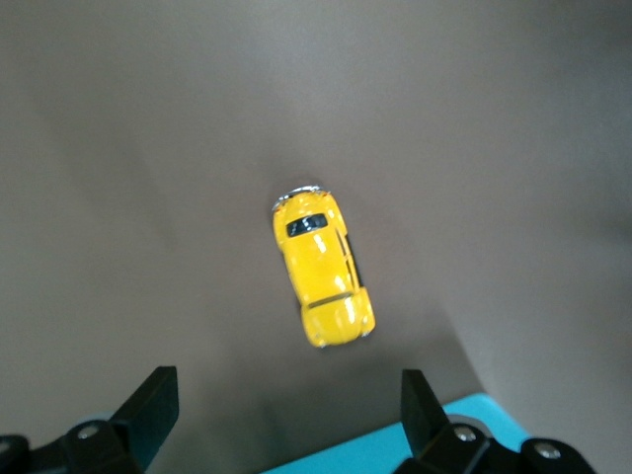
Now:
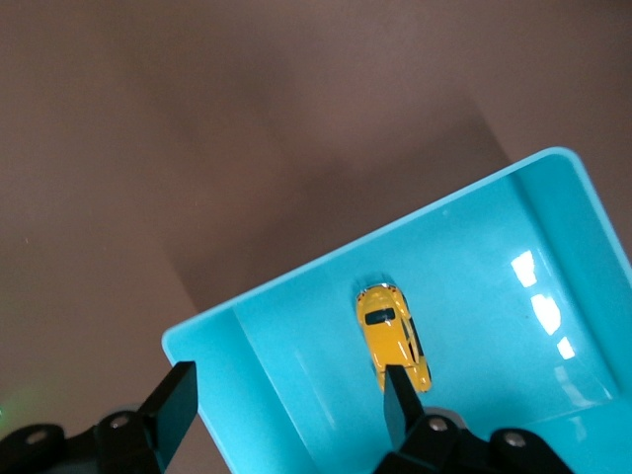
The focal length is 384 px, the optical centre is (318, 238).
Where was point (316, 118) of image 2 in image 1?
[260, 312]
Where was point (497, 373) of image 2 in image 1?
out of view
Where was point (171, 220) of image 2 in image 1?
[42, 415]
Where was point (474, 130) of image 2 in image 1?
[447, 350]
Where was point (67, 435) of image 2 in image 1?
on the gripper
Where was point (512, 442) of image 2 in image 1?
on the gripper
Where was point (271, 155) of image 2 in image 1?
[196, 348]
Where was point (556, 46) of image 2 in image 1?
[539, 273]
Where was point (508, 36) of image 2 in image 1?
[492, 253]
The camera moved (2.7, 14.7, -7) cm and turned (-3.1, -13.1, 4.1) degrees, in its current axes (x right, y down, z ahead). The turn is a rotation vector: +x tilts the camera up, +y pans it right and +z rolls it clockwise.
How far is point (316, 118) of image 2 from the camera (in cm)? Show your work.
Same point in image 1: (260, 312)
Lens distortion: small
Without the rotation = (260, 312) rotated by (3.1, 13.1, -4.1) degrees = (353, 291)
Disparity in y = 291 - 118 = 173 px
Pixels from centre = 291 - 238 = 53 px
Depth = (focal length * move down - pixels from centre * move ahead) / disparity = (384 * 14.7 - 53 * (-7)) / 173 = (5644.8 - (-371)) / 173 = 6015.8 / 173 = 34.8 cm
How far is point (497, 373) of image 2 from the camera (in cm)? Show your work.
Same point in image 1: out of view, so can't triangulate
Estimated depth ~ 34.4 cm
